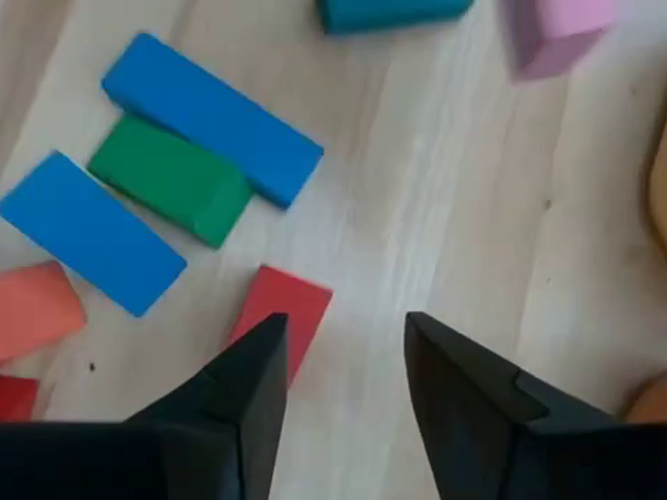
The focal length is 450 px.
In a mirror-image copy of the picture, is the green block at (170,177) farther right than the red block at (289,296)? yes
In a per-half count of items, which half's total, right or left, does the green block at (170,177) add to? left
